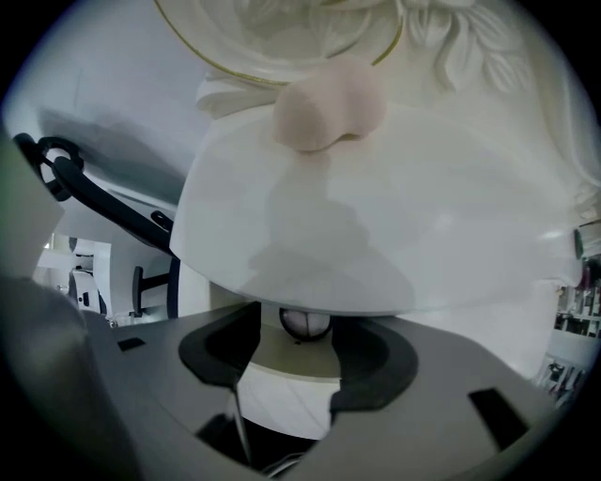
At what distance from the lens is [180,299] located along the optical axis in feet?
0.682

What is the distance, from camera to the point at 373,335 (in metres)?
0.051

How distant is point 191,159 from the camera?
0.203 metres

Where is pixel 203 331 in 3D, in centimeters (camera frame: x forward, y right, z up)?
(4.6, -4.1, -3.8)

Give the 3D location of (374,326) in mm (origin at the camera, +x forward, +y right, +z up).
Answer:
(56, 34, -41)

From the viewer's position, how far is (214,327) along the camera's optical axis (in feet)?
0.165

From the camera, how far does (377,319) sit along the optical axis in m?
0.060

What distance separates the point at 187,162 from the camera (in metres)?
0.213

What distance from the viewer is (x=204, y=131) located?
0.145 m

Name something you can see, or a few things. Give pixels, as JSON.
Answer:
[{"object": "white tabletop", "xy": [423, 217]}, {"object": "pink sponge", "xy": [329, 102]}, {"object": "small round knob", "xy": [305, 323]}]

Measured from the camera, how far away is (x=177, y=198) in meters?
0.402
